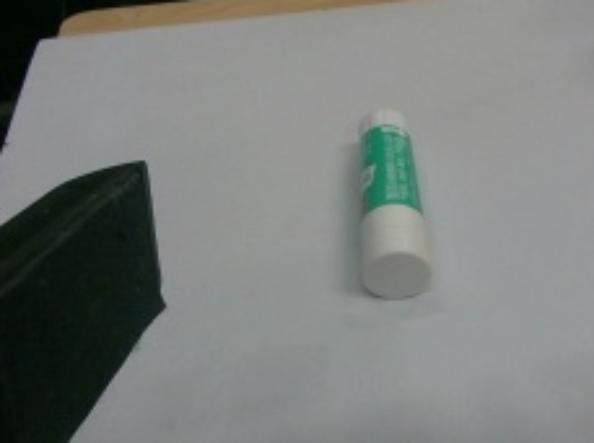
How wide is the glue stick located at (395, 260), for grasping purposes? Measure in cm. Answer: Roughly 2.2 cm.
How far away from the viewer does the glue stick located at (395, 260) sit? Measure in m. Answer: Somewhere near 0.203 m.
